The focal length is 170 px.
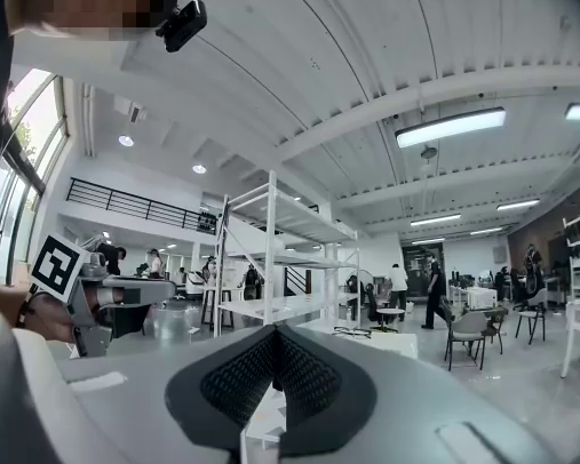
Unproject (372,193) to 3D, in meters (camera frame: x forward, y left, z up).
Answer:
(3.143, -1.585, 0.747)

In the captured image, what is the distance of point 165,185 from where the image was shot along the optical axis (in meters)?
5.54

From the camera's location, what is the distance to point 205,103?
1.35 meters

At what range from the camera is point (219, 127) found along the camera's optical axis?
151.8cm

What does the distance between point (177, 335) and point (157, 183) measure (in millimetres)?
5713

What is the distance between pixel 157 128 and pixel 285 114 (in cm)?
390.9

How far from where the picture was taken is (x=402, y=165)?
2336mm

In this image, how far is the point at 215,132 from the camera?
152.8 centimetres

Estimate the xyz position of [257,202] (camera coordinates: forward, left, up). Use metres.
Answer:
(1.362, 0.256, 0.236)

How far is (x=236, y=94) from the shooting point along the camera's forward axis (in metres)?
1.37

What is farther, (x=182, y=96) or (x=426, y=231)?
(x=426, y=231)

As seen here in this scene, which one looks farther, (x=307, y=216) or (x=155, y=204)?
(x=155, y=204)

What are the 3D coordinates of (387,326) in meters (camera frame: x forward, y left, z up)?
(3.082, -2.070, -1.959)

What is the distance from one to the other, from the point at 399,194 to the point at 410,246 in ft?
9.21

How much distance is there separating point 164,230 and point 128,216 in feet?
4.41

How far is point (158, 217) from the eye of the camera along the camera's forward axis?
5.39 metres

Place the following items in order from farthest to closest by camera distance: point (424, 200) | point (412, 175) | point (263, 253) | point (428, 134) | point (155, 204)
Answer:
point (155, 204), point (424, 200), point (412, 175), point (428, 134), point (263, 253)

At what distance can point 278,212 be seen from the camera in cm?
150.0

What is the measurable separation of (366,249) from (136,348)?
5.70 m

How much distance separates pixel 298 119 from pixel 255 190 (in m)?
1.06

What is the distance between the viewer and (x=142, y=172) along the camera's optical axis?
4.88 metres

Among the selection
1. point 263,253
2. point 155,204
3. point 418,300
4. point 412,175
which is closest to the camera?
point 263,253
